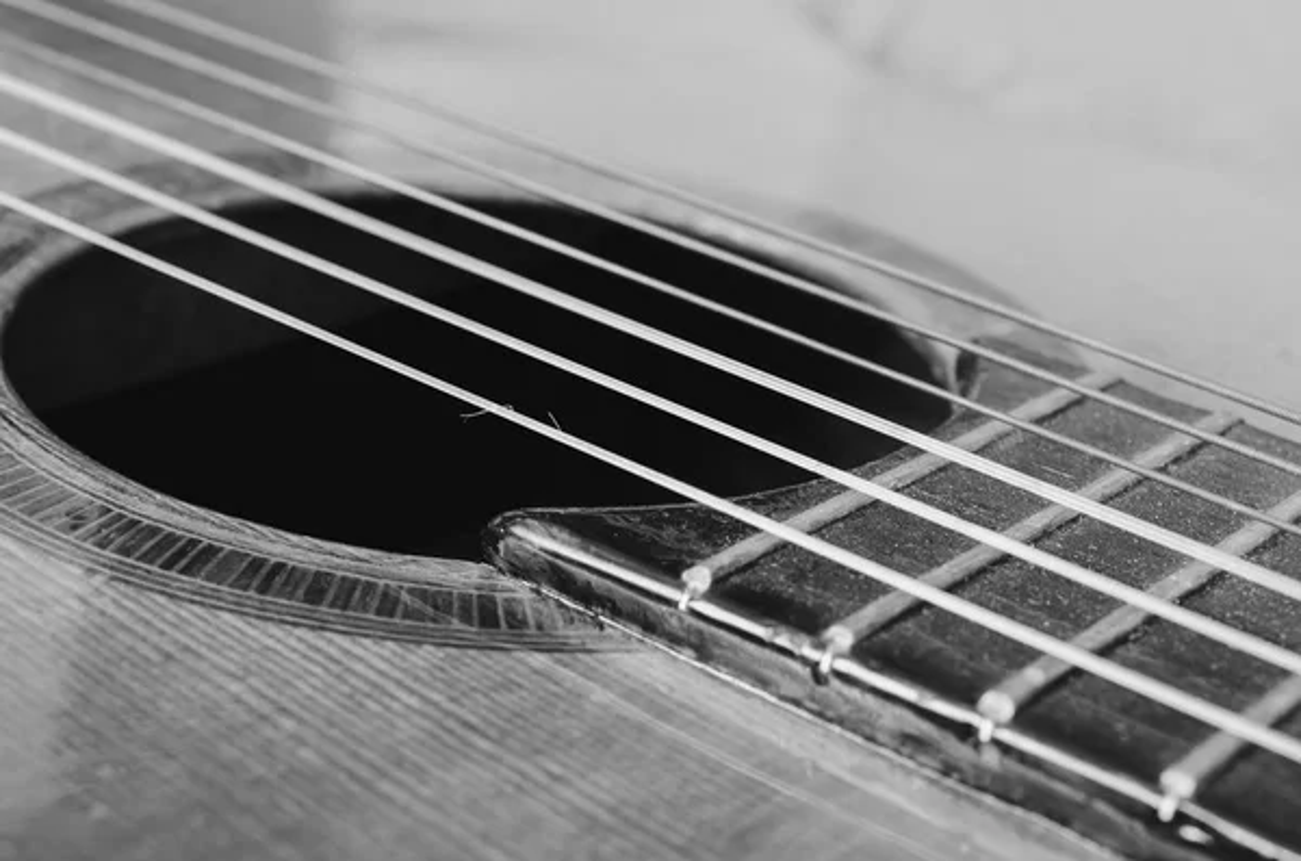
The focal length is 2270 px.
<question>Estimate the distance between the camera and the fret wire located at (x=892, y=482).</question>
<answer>Roughly 9.0 inches.</answer>
